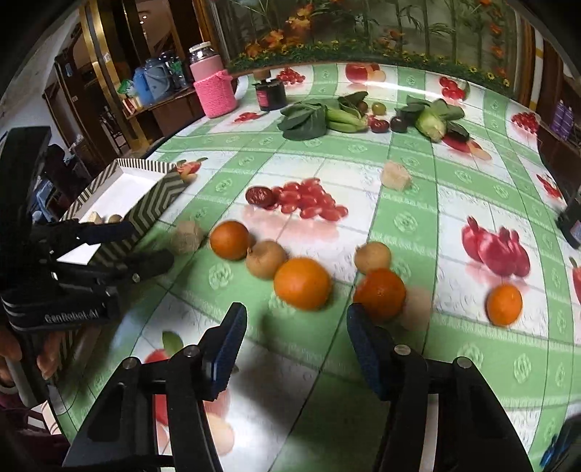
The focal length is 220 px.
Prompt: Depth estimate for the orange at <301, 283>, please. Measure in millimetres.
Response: 122 millimetres

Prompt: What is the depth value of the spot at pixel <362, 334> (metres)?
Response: 0.086 metres

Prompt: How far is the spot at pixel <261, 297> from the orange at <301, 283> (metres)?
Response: 0.042 metres

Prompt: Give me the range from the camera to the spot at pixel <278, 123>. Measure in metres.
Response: 0.323 metres

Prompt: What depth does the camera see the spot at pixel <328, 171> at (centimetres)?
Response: 22.3 centimetres

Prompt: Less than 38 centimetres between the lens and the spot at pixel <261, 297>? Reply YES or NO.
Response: YES

